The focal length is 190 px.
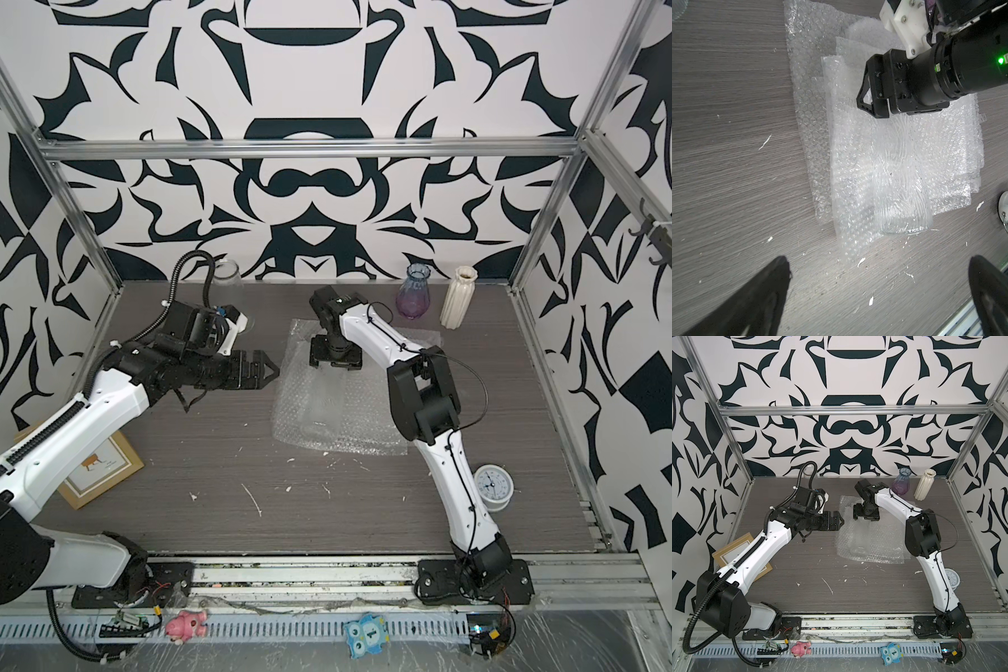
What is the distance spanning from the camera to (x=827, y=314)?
276 millimetres

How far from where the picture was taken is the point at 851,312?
11.23 inches

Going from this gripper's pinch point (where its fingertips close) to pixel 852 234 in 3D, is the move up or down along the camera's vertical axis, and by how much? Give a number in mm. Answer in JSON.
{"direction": "down", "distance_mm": 49}

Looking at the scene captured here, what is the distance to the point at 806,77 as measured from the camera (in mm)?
290

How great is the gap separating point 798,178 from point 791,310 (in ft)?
0.520

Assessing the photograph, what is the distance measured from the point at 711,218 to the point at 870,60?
248 millimetres

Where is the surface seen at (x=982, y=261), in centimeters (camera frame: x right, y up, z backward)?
(6.5, -4.0, -7.6)

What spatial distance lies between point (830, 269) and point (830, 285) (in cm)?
2.0

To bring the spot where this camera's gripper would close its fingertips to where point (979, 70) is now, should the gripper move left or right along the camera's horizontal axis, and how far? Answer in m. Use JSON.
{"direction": "right", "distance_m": 0.093}

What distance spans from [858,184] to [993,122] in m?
0.423

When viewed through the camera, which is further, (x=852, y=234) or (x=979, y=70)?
(x=852, y=234)

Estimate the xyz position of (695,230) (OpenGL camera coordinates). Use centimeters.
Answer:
(-15.4, -6.4, -24.3)

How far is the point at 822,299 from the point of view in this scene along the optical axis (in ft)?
0.904

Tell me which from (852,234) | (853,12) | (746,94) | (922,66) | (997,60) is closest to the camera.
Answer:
(997,60)

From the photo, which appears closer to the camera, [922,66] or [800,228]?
[922,66]

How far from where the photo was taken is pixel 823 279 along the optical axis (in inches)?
10.95

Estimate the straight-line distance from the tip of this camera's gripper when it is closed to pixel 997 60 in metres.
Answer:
0.157

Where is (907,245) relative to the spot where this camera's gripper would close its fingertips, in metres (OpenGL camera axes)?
(0.104, -0.082, -0.227)

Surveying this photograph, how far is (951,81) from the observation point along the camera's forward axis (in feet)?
0.504

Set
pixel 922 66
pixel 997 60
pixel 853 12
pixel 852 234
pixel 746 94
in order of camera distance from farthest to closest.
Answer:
pixel 853 12, pixel 852 234, pixel 746 94, pixel 922 66, pixel 997 60

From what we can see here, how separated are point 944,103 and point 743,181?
0.259m

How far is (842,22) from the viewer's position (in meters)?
0.313

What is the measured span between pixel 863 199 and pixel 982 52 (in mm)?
229

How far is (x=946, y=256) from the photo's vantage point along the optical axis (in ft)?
1.137

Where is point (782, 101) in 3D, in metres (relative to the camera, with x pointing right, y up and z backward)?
(-0.077, 0.087, -0.279)

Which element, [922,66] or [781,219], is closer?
[922,66]

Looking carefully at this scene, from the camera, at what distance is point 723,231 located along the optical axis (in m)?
0.250
